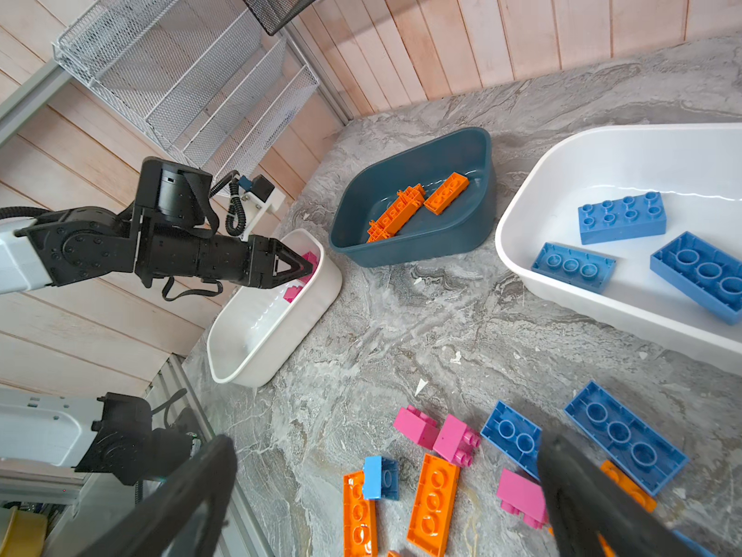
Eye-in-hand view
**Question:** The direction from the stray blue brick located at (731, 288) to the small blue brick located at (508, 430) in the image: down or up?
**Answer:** Down

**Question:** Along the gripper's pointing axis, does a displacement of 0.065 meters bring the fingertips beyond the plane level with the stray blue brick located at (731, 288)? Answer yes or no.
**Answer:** No

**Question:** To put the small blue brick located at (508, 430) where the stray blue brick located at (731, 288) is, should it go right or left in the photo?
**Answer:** Right

